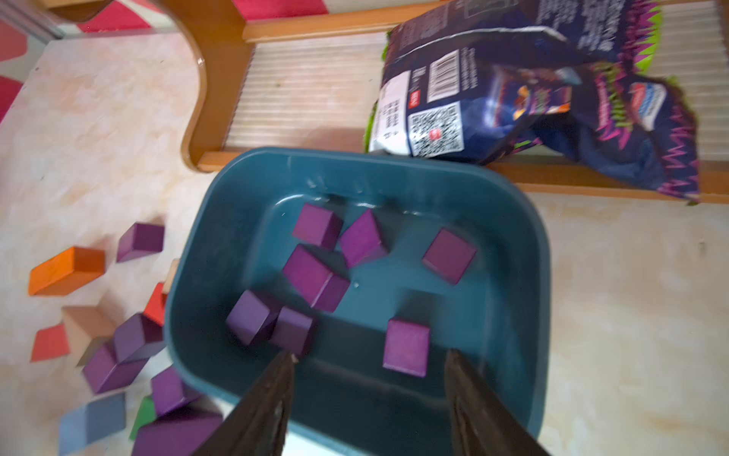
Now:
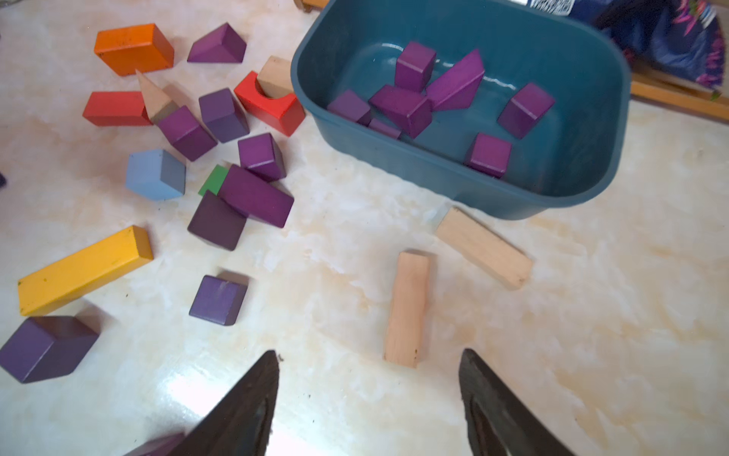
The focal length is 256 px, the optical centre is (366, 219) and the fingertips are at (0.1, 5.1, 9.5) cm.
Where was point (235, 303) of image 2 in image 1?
out of view
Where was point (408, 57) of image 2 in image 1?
[302, 229]
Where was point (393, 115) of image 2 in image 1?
[301, 296]
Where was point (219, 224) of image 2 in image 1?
out of view
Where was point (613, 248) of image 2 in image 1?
[595, 428]
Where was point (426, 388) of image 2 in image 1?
out of view
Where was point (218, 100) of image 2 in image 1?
[126, 334]
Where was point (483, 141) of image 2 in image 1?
[395, 331]
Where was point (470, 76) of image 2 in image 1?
[370, 243]
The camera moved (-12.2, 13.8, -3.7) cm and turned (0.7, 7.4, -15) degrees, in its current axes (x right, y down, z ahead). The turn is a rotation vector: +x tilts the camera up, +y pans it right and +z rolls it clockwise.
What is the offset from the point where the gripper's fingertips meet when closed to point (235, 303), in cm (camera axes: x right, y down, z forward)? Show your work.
In image 1: out of view, so can't triangulate
Estimated depth ≈ 19.9 cm
Right of the camera ≈ -10.2 cm
Down from the camera ≈ 6.1 cm
Offset = (right, down, depth) − fingertips = (-10.2, 6.1, 19.9) − (0.1, 5.1, 9.5) = (-10.3, 1.0, 10.4) cm
Would the fingertips close on that exact spot? no
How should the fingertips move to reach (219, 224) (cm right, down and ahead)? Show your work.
In image 1: out of view, so can't triangulate
Estimated depth ≈ 19.7 cm
Right of the camera = (x − centre x) × depth / focal length = (219 − 366) × 19.7 / 256 = -11.3 cm
Down from the camera = (y − centre y) × depth / focal length = (224 − 219) × 19.7 / 256 = 0.4 cm
Offset = (right, down, depth) − fingertips = (-11.3, 0.4, 19.7) − (0.1, 5.1, 9.5) = (-11.4, -4.7, 10.2) cm
Would the fingertips close on that exact spot? no
